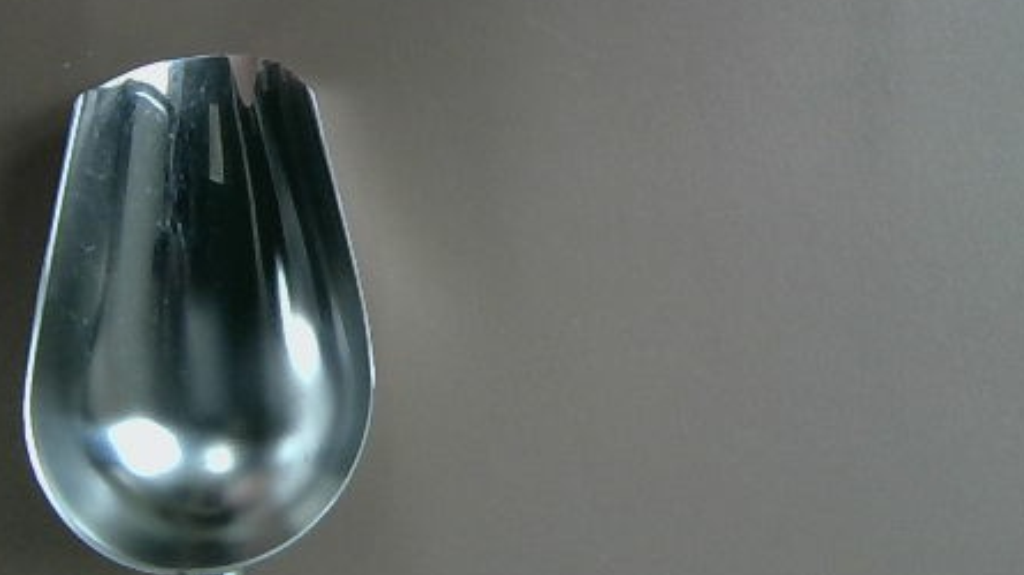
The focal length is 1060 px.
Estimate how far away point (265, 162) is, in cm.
32.1
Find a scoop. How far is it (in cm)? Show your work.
Pixel: (203, 369)
Edge pixels: (30, 361), (370, 409)
Apparent span = √((370 − 30)² + (409 − 361)²) = 343 px
Actual span ≈ 9.8 cm
Distance = focal length × actual span ÷ apparent span = 1060 × 9.8 ÷ 343 = 30.3 cm
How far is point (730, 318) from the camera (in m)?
0.35
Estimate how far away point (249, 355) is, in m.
0.32
